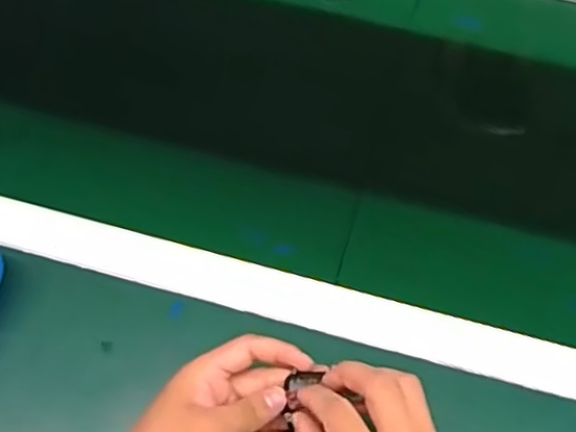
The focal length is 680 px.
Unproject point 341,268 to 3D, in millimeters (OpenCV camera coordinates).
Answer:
(43, 43, 544)

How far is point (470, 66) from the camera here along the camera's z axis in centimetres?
106.1

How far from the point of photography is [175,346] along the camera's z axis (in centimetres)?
51.4

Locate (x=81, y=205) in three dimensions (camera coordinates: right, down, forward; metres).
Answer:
(-0.184, -0.008, 0.623)

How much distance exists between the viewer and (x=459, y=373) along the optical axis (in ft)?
1.64

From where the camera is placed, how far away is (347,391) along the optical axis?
39.8 centimetres

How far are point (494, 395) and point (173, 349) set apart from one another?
0.24 m

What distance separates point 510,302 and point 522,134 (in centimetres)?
59.9

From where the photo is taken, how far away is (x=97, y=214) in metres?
0.63

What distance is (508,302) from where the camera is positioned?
571mm

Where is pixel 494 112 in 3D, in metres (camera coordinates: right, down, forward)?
(0.332, -0.163, 1.098)

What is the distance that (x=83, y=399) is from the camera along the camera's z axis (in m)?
0.50

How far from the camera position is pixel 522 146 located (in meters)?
1.11

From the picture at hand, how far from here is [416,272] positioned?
0.57 metres

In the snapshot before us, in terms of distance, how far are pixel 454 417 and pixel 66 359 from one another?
0.957 feet
